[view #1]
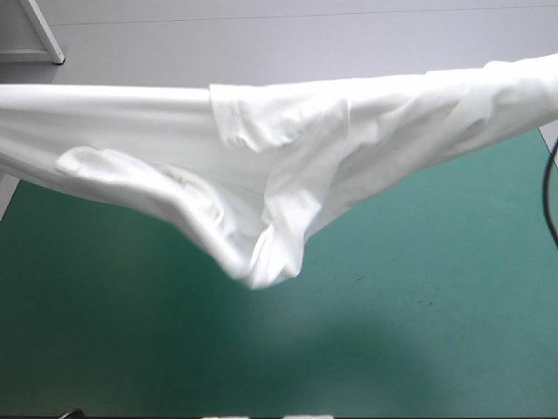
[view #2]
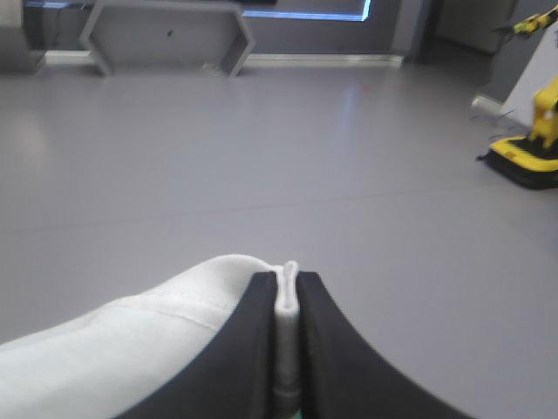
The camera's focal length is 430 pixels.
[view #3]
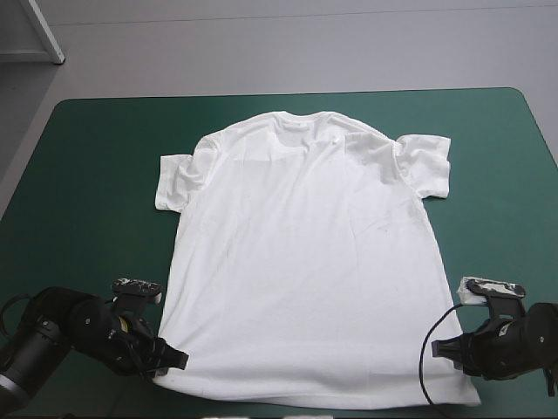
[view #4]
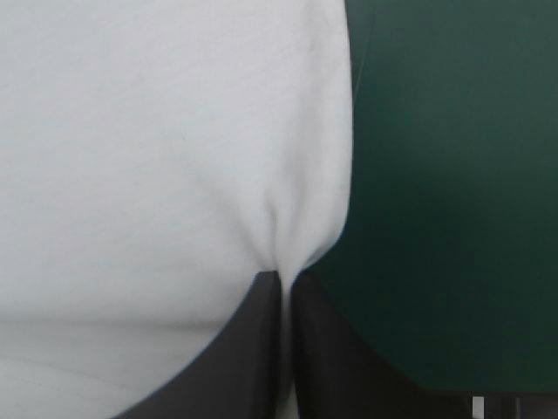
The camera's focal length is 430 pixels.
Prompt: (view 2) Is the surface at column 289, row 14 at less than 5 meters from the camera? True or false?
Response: True

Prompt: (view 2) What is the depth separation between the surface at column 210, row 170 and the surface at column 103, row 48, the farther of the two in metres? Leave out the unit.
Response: 1.1

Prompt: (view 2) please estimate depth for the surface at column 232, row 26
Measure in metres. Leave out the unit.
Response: 2.6

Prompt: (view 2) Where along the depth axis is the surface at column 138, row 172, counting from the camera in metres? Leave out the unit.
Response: 1.3

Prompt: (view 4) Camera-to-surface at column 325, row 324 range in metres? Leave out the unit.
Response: 0.1

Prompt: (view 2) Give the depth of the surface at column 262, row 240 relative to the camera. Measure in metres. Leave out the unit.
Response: 1.1

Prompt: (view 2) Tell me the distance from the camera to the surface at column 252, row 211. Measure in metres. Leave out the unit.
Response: 1.2

